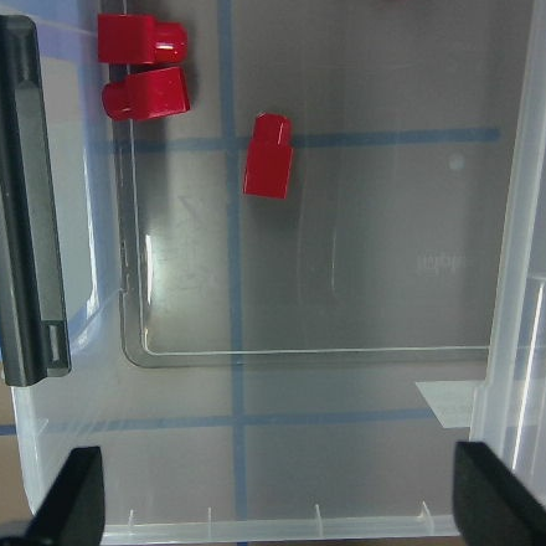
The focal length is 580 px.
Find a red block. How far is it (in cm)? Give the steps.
Pixel: (268, 156)
Endpoints: (265, 196), (274, 113)
Span in pixels = sqrt((274 - 265)**2 + (196 - 113)**2) = 83 px
Actual span ~ 5.9 cm
Depth = focal length * actual span / span in pixels = 580 * 5.9 / 83 = 41.2 cm
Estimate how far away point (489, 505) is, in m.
0.120
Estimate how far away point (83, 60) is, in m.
0.374
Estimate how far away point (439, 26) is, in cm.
41.5
